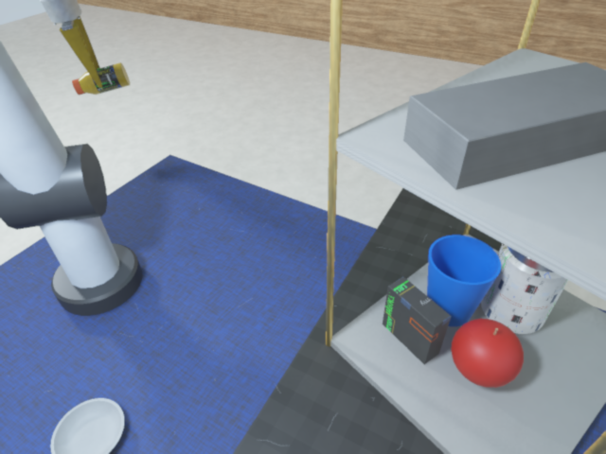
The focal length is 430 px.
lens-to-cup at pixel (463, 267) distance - 591 millimeters.
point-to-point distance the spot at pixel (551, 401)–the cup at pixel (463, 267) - 185 millimeters.
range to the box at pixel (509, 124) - 300 millimeters.
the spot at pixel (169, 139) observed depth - 2328 millimeters.
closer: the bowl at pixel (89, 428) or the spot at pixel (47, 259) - The bowl at pixel (89, 428).
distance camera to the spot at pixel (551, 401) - 502 millimeters.
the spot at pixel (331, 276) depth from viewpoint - 487 millimeters.
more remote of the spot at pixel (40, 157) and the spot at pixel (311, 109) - The spot at pixel (311, 109).
